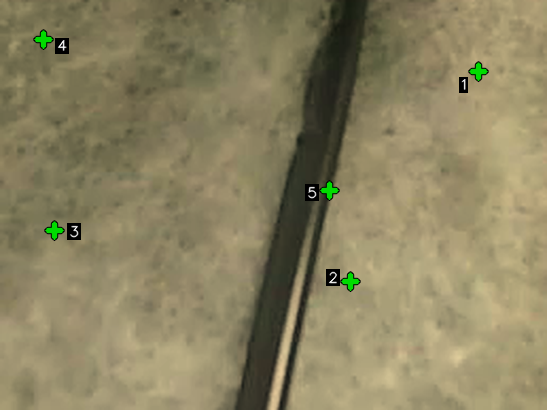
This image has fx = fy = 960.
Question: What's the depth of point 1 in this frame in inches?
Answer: 4.6in

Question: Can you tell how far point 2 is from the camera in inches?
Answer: 4.4in

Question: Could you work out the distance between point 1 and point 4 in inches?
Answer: 2.1in

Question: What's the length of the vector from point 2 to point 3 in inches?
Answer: 1.4in

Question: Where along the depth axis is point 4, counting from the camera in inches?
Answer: 4.7in

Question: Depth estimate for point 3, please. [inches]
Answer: 4.5in

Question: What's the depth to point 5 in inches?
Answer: 4.4in

